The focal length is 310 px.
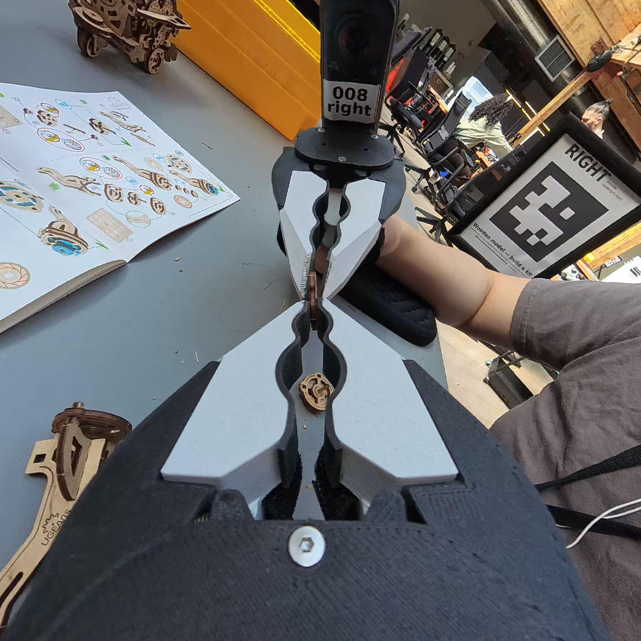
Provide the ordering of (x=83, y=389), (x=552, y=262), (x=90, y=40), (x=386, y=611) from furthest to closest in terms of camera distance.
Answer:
(x=552, y=262) > (x=90, y=40) > (x=83, y=389) > (x=386, y=611)

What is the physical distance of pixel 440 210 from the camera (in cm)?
374.3

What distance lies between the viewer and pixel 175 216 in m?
0.240

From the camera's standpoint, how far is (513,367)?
256.1cm

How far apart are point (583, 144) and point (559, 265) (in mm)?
242

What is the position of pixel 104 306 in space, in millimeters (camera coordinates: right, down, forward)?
(-125, -7, 177)

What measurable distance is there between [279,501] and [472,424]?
141mm

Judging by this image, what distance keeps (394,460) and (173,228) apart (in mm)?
229

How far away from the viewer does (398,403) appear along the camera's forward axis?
0.080 metres

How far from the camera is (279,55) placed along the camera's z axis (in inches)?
15.87

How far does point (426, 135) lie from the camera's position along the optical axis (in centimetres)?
425.8

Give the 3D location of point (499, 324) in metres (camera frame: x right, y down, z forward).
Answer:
(0.249, 0.008, 0.436)

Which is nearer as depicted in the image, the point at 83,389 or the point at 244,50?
the point at 83,389

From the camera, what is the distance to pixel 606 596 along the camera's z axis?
8.82 inches

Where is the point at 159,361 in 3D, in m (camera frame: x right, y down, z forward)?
(-0.094, 0.025, 0.178)

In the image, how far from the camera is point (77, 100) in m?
0.252

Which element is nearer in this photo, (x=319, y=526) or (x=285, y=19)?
(x=319, y=526)

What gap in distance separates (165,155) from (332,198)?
0.167 metres

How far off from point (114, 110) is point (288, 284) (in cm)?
21.3

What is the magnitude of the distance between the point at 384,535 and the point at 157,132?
1.189 feet

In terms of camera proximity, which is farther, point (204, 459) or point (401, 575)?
point (204, 459)

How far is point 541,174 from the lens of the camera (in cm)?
67.1

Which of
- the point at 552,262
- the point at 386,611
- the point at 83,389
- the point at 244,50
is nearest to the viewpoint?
the point at 386,611
